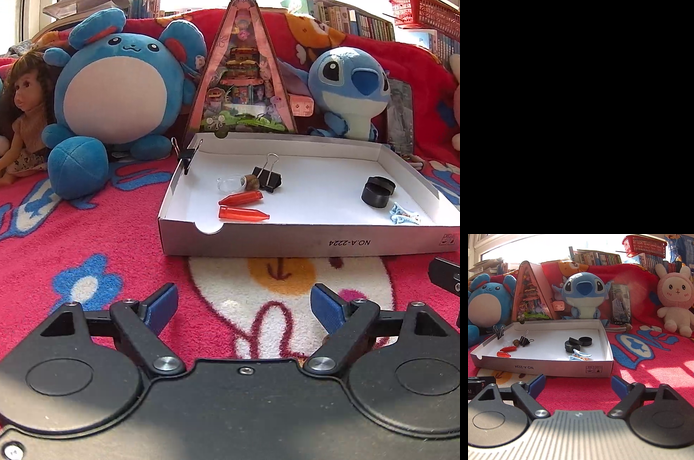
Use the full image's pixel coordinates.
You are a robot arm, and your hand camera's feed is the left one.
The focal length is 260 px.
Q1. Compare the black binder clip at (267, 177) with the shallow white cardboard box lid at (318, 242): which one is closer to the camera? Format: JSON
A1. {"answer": "shallow white cardboard box lid"}

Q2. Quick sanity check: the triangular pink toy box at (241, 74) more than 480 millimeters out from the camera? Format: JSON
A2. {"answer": false}

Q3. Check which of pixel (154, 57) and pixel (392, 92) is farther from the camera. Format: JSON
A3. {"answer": "pixel (392, 92)"}

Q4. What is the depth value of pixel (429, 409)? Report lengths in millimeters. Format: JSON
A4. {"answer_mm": 34}

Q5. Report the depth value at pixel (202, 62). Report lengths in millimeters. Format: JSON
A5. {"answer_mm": 333}

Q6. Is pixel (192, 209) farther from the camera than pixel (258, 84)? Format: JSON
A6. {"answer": false}

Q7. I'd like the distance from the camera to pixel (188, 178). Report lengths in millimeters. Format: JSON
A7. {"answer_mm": 296}

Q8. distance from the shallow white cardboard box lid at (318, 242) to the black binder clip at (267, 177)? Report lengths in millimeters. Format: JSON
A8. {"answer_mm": 118}

